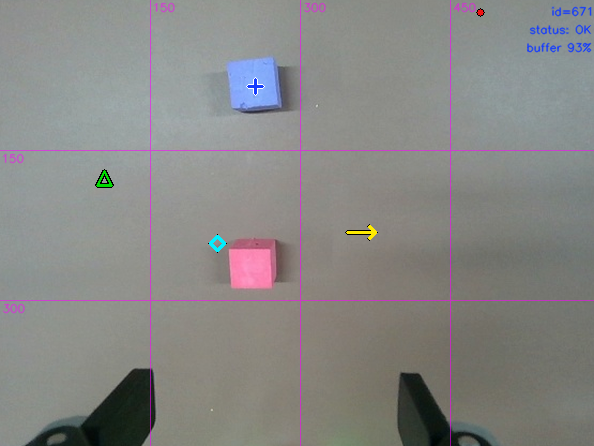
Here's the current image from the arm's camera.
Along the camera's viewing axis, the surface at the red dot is 0.567 meters out.
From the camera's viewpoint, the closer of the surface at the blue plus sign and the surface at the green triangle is the surface at the blue plus sign.
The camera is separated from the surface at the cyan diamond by 0.650 meters.
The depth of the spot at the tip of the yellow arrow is 0.631 meters.
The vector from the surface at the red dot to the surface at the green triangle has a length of 0.592 meters.
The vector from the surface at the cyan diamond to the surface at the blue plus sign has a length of 0.244 meters.
